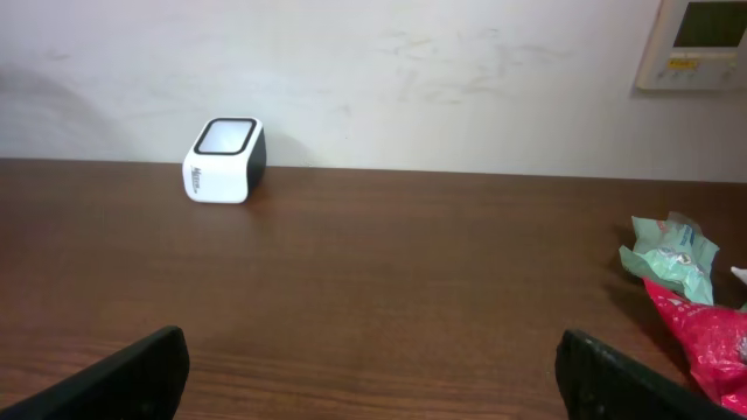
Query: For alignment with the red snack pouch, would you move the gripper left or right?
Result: right
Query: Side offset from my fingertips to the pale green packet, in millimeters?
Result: right: 280 millimetres
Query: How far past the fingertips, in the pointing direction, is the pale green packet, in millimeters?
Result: about 231 millimetres
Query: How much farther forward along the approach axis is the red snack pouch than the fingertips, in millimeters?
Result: about 148 millimetres
